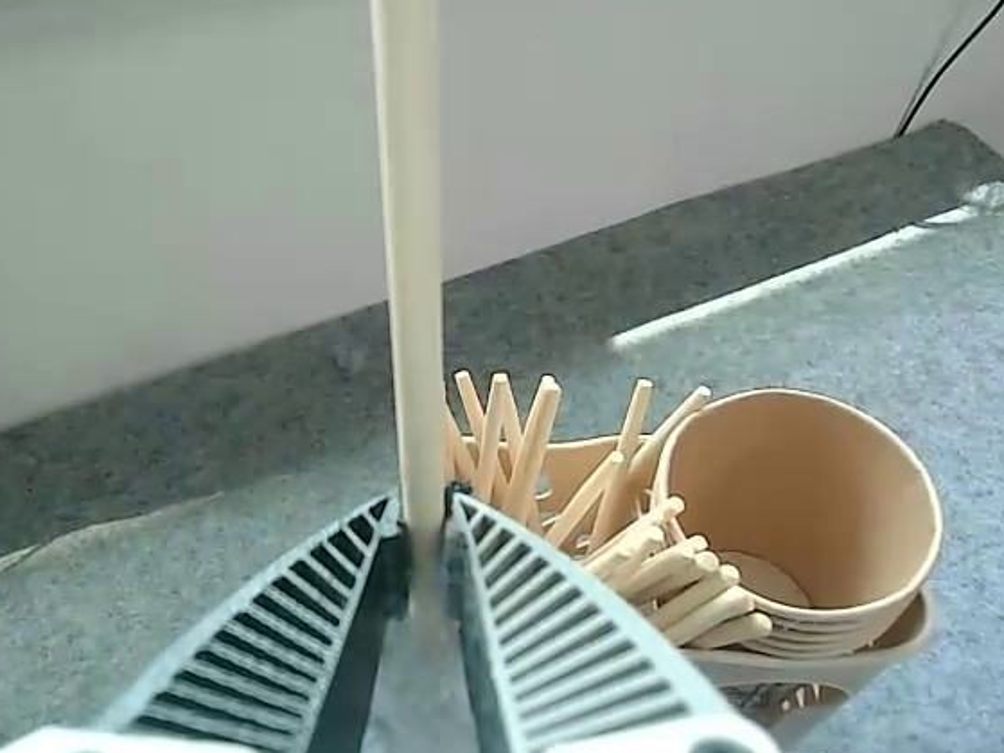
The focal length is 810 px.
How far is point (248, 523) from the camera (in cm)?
43.7
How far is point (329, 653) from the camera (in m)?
0.10
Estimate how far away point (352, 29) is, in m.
0.40
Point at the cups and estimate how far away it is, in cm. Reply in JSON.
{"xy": [809, 495], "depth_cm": 25.9}
